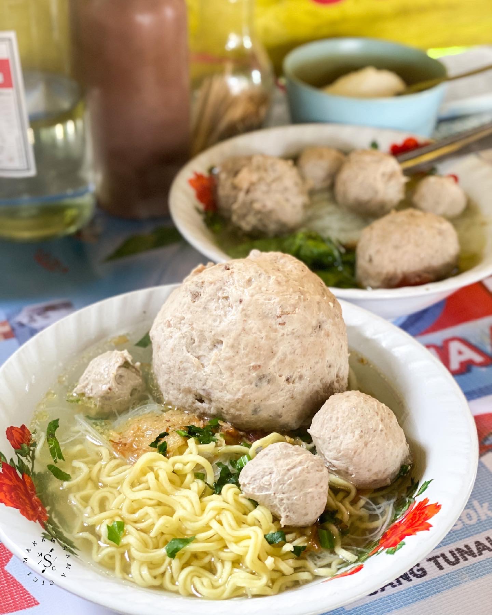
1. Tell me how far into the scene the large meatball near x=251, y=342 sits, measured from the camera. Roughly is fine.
43 centimeters
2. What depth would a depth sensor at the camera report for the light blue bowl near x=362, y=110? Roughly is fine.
66 centimeters
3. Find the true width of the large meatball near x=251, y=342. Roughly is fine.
8 centimeters
